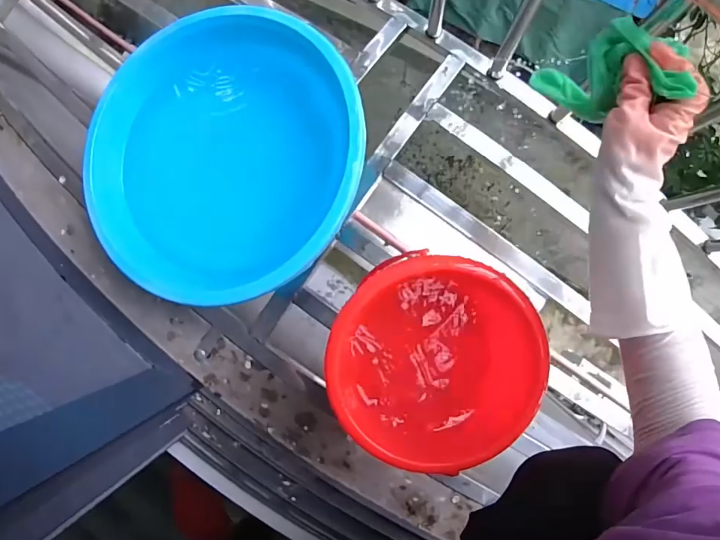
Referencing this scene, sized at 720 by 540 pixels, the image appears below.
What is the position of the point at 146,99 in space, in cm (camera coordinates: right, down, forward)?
(-25.7, -19.5, 48.0)

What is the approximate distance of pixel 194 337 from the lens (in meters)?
0.58

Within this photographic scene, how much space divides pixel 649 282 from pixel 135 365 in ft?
1.73

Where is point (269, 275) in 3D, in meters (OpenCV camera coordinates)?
(-0.093, 0.007, 0.473)

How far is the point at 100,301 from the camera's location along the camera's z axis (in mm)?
554

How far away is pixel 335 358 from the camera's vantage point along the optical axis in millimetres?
407

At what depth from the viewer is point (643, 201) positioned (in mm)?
282

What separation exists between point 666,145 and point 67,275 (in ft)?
2.20

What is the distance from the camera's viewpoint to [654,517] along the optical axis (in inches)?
7.07

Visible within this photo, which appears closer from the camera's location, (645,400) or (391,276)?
(645,400)

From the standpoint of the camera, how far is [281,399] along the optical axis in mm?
576

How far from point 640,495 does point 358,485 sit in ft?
1.37

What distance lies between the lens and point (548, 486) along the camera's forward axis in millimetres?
305

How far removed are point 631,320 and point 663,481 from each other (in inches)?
5.14

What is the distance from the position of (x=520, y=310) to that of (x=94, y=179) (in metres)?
0.49

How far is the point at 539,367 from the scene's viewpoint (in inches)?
15.59

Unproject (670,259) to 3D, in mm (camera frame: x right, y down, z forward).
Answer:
(225, -5, 283)

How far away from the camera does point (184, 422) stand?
548mm

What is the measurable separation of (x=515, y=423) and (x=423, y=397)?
113mm
